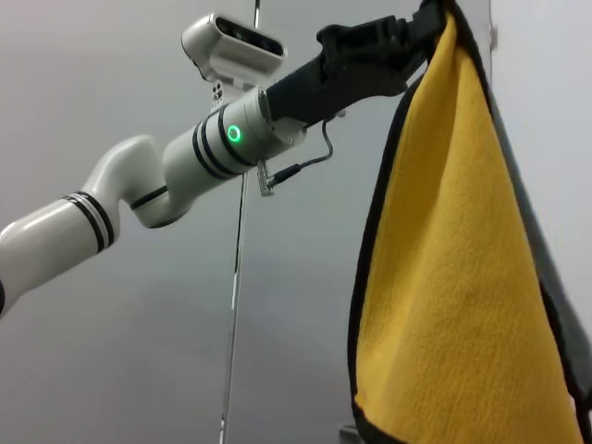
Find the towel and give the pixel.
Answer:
[444,277]

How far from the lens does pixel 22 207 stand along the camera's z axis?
69.2 cm

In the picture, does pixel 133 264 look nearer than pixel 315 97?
No

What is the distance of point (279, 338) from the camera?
2.424 ft

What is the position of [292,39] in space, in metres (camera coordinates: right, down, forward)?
(-0.014, -0.268, 0.819)

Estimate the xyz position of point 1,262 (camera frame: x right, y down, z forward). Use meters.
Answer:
(-0.223, 0.029, 0.419)

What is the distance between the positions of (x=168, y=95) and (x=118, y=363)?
13.96 inches

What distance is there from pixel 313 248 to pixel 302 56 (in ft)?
0.922

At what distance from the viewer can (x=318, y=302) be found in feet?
2.506

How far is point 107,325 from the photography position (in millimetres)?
679

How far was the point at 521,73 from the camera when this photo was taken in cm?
82.1

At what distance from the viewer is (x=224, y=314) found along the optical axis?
72.3 cm

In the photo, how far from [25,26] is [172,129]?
232 millimetres

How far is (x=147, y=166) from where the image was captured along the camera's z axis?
0.516m

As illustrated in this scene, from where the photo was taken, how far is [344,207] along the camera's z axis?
2.630 ft

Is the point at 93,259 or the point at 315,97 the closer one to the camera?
the point at 315,97

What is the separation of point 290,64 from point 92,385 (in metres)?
0.499
